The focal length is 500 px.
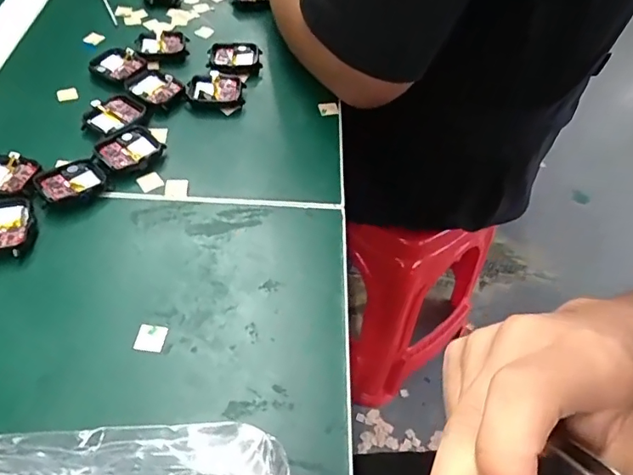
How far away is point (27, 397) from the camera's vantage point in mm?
249

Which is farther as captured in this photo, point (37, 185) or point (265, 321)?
point (37, 185)

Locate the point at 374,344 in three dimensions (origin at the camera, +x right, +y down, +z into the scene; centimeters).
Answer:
(10.6, 19.9, 92.7)

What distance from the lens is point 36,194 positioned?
326 mm

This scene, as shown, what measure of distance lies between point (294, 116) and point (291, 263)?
0.161 metres

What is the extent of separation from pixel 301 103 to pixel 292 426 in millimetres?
275

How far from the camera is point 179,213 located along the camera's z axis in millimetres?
337

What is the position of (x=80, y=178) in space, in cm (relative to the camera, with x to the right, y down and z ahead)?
(-16.5, -4.1, 34.2)

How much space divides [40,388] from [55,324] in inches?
1.54

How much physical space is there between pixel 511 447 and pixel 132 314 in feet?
0.703

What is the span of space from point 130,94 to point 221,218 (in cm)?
14.7

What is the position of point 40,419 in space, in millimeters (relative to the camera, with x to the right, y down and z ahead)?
(-139, 91, 241)

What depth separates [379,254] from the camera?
0.778m

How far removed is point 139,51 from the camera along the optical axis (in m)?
0.444

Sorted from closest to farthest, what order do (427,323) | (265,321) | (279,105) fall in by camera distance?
1. (265,321)
2. (279,105)
3. (427,323)

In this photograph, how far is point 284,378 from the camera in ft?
0.884

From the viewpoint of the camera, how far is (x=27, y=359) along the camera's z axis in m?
0.263

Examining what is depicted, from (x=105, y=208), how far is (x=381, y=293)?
57.6cm

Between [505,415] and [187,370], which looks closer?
[505,415]

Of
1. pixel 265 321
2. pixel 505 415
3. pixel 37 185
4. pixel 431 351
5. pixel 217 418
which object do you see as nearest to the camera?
pixel 505 415

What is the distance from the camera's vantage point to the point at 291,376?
10.64 inches

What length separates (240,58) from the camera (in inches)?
17.53

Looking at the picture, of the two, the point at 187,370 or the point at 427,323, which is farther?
the point at 427,323
